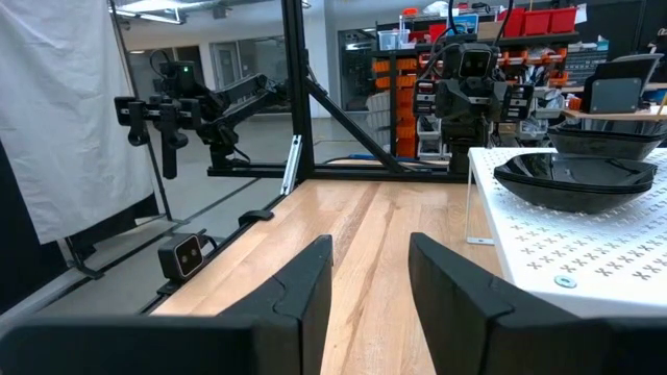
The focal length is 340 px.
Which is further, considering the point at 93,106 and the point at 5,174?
the point at 93,106

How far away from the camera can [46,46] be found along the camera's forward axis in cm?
206.4

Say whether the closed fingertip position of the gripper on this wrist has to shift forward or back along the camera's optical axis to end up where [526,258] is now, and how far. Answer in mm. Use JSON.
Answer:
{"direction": "forward", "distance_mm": 82}

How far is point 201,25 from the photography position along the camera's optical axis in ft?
14.21

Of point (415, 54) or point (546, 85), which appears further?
point (415, 54)

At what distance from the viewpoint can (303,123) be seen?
30.11 inches

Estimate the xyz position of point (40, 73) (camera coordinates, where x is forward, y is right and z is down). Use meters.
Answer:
(2.030, -1.787, -0.709)

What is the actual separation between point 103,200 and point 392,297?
8.746ft

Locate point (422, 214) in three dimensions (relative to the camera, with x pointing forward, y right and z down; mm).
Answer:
(589, 152, 41)

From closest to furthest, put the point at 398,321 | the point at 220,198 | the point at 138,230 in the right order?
the point at 398,321, the point at 138,230, the point at 220,198

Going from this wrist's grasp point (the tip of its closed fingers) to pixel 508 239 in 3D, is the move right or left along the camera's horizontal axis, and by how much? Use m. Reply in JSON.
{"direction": "right", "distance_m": 0.100}

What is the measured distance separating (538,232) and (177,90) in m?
0.68

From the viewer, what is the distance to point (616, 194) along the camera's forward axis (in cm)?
21.2

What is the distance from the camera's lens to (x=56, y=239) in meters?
2.10

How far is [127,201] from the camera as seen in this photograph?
102.47 inches

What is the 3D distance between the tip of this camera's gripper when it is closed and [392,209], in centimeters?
51.1

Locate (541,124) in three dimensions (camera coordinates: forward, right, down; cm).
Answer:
(198.0, 121.4, -39.0)

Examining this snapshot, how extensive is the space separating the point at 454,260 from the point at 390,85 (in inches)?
104.98

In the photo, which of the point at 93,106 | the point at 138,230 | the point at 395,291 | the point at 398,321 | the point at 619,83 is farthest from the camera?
the point at 138,230

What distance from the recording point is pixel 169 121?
2.086ft

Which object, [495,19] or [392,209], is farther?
[495,19]

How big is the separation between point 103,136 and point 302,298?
291.6 centimetres

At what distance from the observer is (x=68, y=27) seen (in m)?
2.19

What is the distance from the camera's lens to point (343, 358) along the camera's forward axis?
299mm

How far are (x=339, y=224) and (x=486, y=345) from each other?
0.51m

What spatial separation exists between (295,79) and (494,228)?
23.44 inches

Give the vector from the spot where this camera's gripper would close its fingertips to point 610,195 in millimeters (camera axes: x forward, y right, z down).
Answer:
(104, 164, -15)
